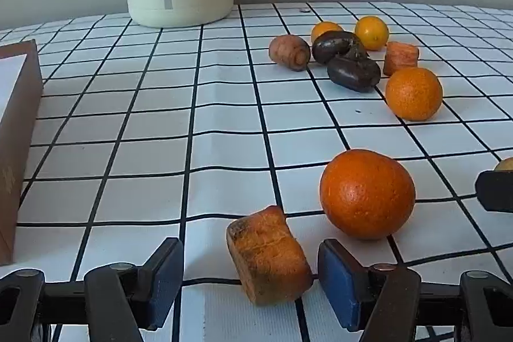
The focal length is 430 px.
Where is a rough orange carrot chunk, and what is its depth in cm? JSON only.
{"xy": [267, 261], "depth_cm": 14.1}
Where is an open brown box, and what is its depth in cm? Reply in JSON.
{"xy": [7, 151], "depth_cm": 20.0}
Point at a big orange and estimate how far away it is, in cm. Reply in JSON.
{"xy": [365, 194], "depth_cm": 16.8}
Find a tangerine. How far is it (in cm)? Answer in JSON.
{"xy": [413, 94], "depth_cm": 26.5}
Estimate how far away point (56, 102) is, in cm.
32.2
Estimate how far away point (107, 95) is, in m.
0.329
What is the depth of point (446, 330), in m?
0.138
